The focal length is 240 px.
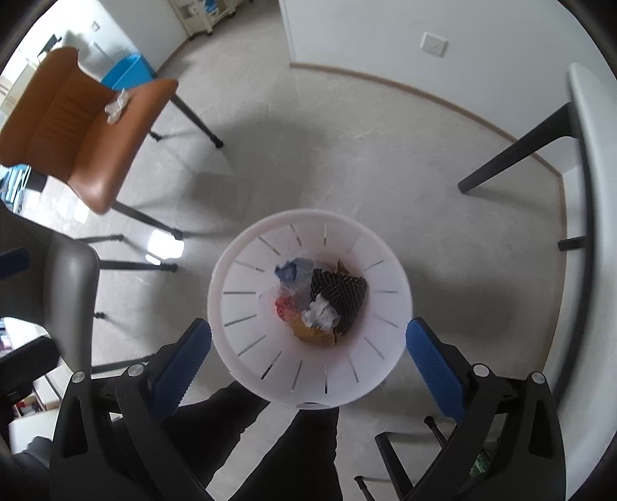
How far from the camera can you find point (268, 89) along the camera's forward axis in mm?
915

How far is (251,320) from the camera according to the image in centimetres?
37.1

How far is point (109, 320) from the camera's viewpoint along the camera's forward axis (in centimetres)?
88.5

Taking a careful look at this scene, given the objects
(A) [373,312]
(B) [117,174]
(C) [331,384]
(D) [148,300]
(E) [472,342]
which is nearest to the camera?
(C) [331,384]

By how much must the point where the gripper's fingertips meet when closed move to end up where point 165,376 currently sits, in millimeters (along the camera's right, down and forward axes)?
(-53, 7, -63)

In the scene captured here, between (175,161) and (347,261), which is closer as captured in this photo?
(347,261)

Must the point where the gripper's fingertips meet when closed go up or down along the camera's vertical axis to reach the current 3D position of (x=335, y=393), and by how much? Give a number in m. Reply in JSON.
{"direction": "down", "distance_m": 0.141}

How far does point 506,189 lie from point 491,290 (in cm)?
46.4

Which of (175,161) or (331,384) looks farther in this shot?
(175,161)

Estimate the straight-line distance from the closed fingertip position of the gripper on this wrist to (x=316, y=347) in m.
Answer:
0.337

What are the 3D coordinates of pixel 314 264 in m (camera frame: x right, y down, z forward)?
(0.011, 0.017, 0.448)

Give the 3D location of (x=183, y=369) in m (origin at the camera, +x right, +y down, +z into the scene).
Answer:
(-0.051, 0.047, 0.080)

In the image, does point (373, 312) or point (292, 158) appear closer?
point (373, 312)

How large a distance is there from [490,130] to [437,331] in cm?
99.6

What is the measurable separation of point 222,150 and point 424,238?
87.3cm

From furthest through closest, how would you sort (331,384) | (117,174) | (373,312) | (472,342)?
(472,342), (117,174), (373,312), (331,384)

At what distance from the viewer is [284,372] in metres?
0.322

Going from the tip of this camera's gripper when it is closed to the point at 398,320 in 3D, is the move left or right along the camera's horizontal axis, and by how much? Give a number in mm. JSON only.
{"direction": "right", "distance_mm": 113}

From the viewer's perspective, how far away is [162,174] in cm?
92.0

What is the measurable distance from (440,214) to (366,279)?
1.912 ft

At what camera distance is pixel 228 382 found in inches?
30.98

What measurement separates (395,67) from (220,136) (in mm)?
836

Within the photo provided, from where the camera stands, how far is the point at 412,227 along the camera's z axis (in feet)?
2.576

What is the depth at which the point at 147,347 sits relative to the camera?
0.844m

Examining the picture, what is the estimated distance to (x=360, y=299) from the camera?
0.409 metres

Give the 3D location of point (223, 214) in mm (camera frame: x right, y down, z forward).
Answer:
(-321, -154, 859)

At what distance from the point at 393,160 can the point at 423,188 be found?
0.159 m
